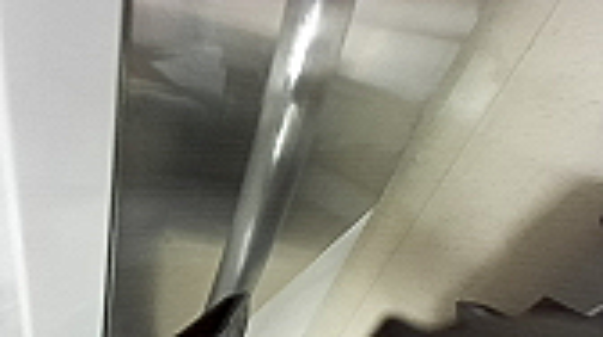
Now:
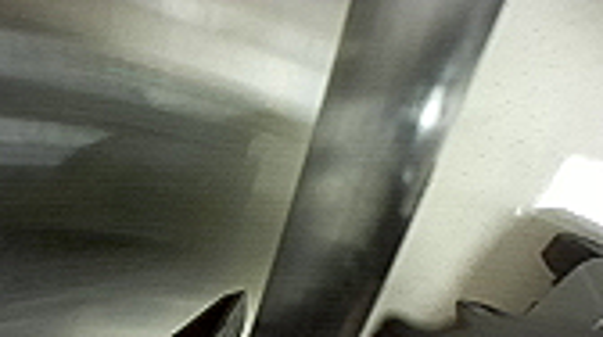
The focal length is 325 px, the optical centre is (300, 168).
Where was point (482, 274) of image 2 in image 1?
[534, 235]
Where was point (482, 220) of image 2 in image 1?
[541, 182]
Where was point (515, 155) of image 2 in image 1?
[585, 117]
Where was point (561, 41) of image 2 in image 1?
out of view
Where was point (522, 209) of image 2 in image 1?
[587, 174]
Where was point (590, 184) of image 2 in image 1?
out of view
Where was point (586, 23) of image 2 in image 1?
out of view
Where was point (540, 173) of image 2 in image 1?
out of view
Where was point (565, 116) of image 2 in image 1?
out of view
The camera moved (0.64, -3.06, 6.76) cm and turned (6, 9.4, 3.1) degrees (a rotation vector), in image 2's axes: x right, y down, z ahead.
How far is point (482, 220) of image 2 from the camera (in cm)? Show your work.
Same point in image 1: (541, 182)
Lens distortion: small
Corrected for the turn = (541, 182) rotated by (-6, -9.4, -3.1) degrees = (469, 203)
Shift in y = 203 − 220 = -17 px
Pixels from centre = 203 − 168 = 35 px
Depth = (focal length × move down − pixels from centre × move ahead) / shift = (325 × (-3.06) − 35 × 6.76) / (-17) = (-994.5 − 236.6) / (-17) = -1231.1 / (-17) = 72.4 cm
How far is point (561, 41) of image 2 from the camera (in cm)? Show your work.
Same point in image 1: out of view, so can't triangulate
Depth by eye ≈ 62.5 cm
